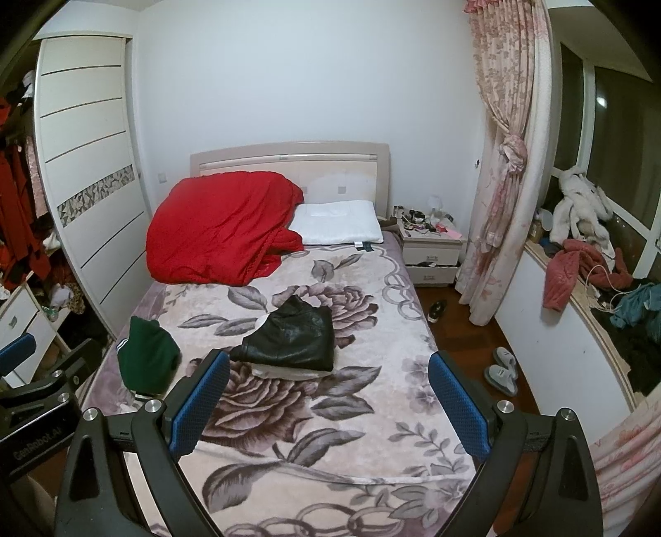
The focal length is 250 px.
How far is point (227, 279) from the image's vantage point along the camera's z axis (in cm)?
104.3

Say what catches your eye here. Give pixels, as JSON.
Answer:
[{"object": "cluttered window ledge", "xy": [578, 264]}, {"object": "nightstand", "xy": [432, 248]}]

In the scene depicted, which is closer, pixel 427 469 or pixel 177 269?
pixel 427 469

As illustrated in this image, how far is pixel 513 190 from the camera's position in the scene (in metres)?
0.92

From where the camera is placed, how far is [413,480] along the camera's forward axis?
0.46 m

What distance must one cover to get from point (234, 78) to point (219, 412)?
160.7 cm

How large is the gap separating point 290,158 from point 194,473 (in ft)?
4.89

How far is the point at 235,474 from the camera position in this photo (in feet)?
1.52

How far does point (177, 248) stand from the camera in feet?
3.50

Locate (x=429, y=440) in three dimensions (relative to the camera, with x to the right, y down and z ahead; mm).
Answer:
(276, 430, 548)

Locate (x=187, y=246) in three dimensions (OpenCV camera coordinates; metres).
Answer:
(-0.666, -0.167, 1.064)

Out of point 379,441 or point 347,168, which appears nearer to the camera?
point 379,441

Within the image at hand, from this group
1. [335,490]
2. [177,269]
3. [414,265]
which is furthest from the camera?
[414,265]

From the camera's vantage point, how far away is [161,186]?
1.45 meters

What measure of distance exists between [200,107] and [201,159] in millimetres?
347

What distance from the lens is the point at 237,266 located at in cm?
104.8

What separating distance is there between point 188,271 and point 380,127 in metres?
1.25

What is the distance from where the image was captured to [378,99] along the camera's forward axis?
43.28 inches
